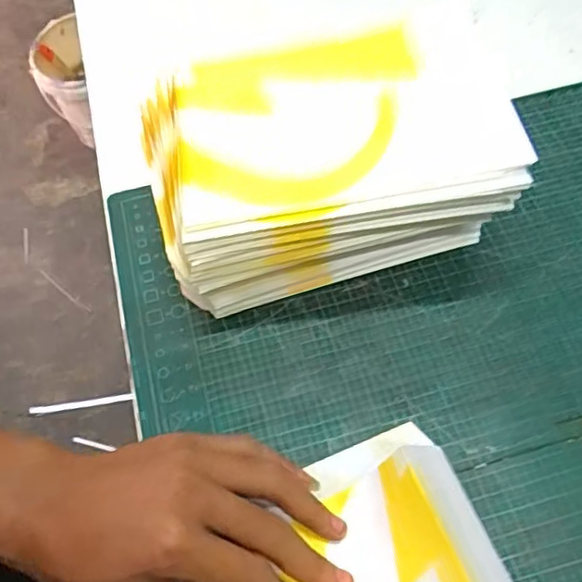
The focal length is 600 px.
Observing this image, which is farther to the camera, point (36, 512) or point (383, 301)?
point (383, 301)

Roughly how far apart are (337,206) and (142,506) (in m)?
0.17

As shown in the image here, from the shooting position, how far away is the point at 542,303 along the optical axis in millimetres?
374

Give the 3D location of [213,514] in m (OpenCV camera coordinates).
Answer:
(-0.035, 0.099, 0.267)

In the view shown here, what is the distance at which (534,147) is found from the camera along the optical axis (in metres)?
0.44

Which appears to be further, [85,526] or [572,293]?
[572,293]

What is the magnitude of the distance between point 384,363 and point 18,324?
102.5 cm

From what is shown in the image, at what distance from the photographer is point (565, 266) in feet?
1.27

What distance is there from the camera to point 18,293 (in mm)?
1218

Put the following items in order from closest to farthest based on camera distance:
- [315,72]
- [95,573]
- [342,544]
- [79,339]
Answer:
1. [95,573]
2. [342,544]
3. [315,72]
4. [79,339]

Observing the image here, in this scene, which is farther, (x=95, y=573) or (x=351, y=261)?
(x=351, y=261)

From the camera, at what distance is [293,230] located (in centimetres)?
31.2

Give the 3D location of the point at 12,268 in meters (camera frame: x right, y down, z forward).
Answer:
(-0.589, -0.047, 1.256)

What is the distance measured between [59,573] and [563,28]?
524mm

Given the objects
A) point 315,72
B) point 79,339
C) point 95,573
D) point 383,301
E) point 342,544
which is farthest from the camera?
point 79,339

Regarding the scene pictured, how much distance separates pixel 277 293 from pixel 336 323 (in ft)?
0.13

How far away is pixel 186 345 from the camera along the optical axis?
36.9 centimetres

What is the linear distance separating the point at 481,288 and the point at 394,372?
80 millimetres

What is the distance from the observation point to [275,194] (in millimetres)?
309

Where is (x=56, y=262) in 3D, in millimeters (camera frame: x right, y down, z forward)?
(-491, -60, 1248)

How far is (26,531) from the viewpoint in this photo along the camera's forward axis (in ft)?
0.90

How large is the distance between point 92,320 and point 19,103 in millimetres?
654

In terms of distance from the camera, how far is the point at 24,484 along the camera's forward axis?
0.28 m
